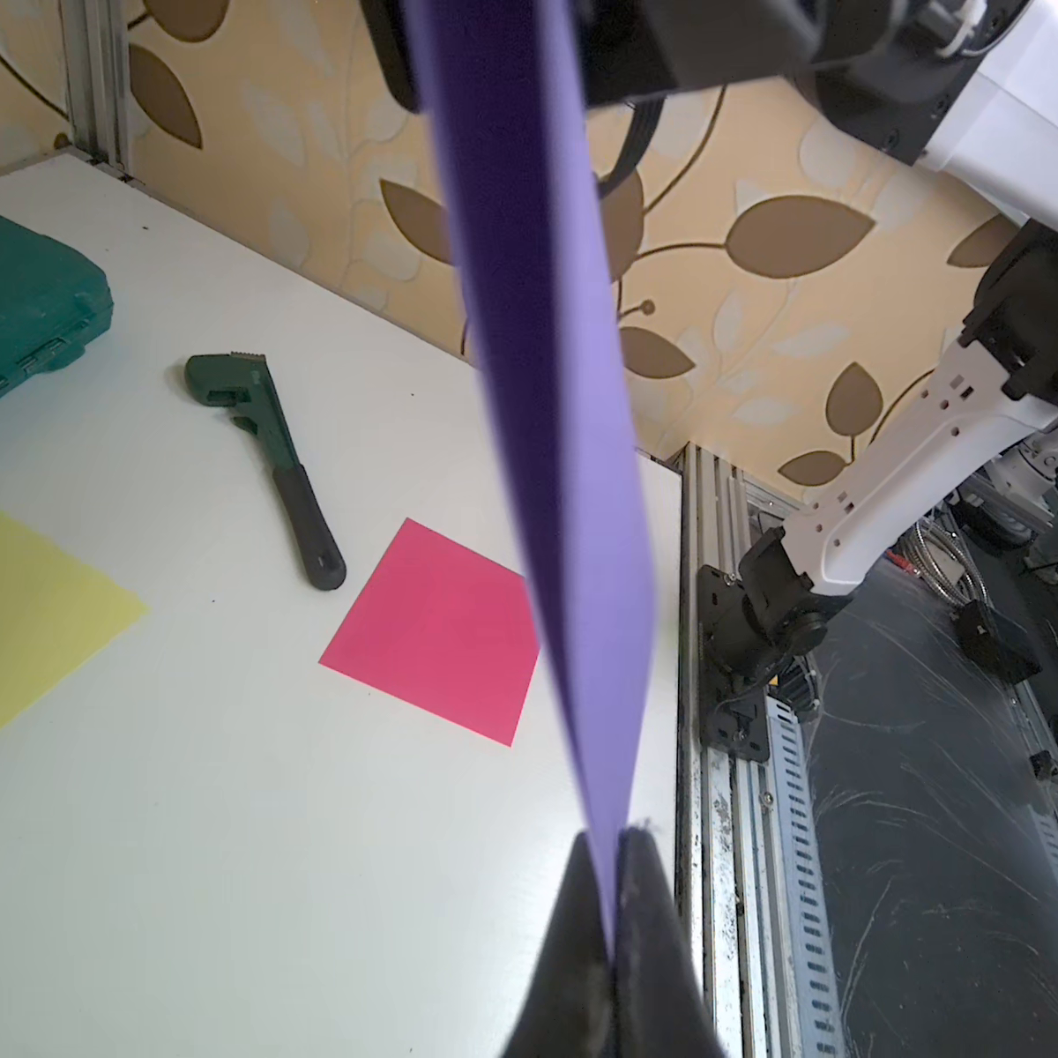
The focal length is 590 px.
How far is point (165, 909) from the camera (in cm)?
29.5
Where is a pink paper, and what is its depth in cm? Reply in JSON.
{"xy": [437, 629], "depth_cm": 45.9}
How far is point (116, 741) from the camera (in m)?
0.326
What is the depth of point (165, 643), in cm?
36.5
